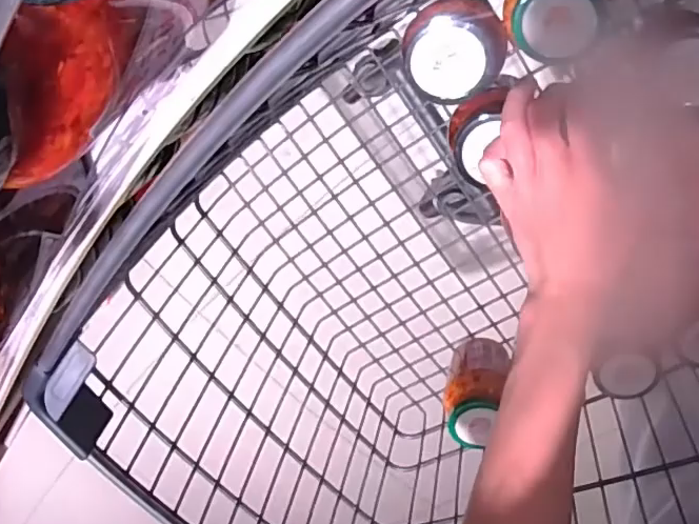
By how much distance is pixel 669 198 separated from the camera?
0.495m

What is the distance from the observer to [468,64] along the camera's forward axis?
397 millimetres

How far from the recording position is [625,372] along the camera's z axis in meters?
0.501

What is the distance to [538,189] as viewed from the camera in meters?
0.391

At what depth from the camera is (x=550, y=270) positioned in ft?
1.297

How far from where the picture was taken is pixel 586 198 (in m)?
0.386
